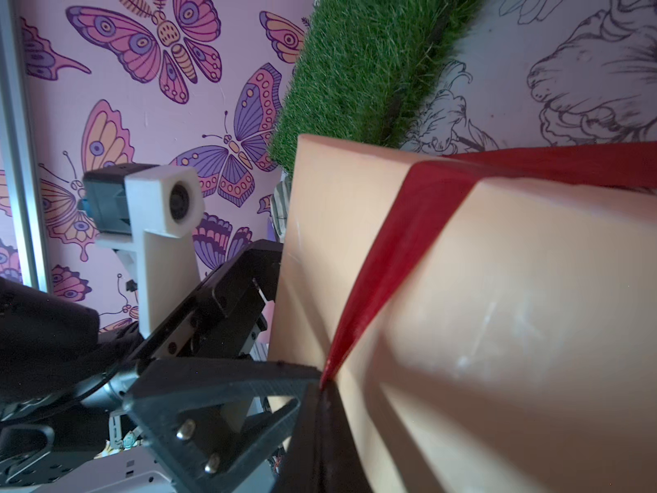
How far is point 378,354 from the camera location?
9.3cm

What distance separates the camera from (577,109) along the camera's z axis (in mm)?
154

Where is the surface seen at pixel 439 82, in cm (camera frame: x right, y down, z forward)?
(9.1, -12.5, 22.7)

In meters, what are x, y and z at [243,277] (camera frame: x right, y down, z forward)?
(-0.059, 0.020, 0.187)

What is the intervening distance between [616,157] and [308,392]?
6.73 inches

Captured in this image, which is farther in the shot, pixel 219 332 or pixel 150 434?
pixel 219 332

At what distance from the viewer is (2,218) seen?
0.43m

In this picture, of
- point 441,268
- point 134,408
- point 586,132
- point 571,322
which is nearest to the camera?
point 571,322

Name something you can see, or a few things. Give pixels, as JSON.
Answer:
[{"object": "red ribbon", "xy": [393, 255]}]

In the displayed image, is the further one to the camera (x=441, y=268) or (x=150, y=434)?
(x=150, y=434)

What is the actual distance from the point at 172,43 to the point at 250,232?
352mm

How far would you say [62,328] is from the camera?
0.15m

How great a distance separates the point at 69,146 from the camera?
428mm

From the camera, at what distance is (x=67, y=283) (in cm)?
51.4

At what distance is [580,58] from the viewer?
153 mm

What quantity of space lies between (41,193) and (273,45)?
0.46m

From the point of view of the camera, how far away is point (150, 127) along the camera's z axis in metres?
0.46

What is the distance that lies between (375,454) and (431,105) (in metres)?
0.24
